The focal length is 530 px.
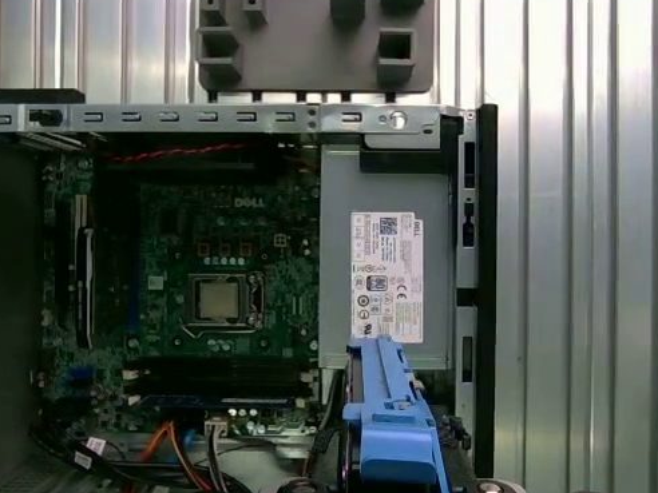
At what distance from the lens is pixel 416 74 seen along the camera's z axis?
0.460 meters

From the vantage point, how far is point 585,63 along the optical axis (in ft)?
1.503

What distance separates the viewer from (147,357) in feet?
1.514

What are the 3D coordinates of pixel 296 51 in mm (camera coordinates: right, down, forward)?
(-29, -172, 466)

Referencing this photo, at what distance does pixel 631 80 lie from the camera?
1.495 feet

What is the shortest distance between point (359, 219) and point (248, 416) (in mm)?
229

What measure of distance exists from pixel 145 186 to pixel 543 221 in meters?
0.351

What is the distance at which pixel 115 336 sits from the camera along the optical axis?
1.431 ft

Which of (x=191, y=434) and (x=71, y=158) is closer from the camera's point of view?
(x=191, y=434)

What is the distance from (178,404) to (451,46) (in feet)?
1.274

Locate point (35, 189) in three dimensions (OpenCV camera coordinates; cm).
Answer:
(-24.9, -4.9, 45.9)

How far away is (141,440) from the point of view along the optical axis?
1.503 ft

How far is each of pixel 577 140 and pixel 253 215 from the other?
0.293m

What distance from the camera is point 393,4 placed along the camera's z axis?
1.507 ft

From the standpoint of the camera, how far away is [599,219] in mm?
458

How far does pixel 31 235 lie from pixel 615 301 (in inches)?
20.01

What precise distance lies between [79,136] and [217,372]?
0.723ft

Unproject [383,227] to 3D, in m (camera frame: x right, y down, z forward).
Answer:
(0.032, -0.011, 0.312)

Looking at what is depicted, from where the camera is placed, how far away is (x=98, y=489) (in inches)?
15.75
